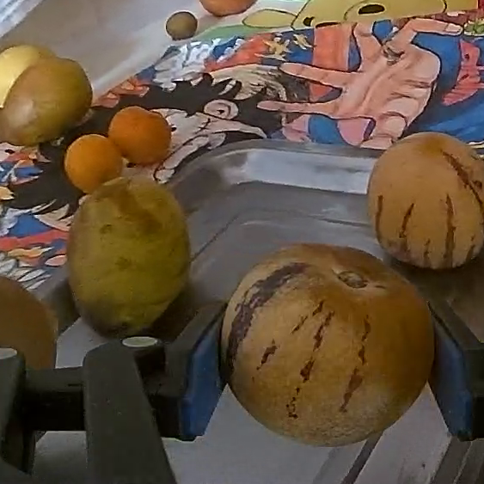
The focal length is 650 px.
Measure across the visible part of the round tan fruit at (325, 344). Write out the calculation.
True span ≈ 4.0 cm
Edge pixels: (272, 429), (379, 259)
Apparent span = √((379 - 272)² + (429 - 259)²) = 201 px
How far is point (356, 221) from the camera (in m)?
0.290
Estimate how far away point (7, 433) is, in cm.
6.4
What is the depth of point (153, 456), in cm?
6.3
